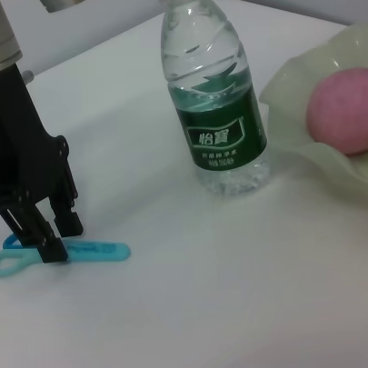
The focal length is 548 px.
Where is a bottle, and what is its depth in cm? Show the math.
Pixel: (215, 105)
Edge pixels: (167, 86), (248, 64)
Size in pixels = sqrt((248 - 167)**2 + (86 - 64)**2) = 84 px
Actual size ~ 5.8 cm
Distance = focal length * actual size / size in pixels = 548 * 5.8 / 84 = 37.8 cm
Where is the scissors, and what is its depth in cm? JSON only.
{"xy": [98, 250], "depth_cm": 41.9}
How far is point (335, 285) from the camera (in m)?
0.327
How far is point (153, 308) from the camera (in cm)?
35.9
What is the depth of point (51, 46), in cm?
82.3
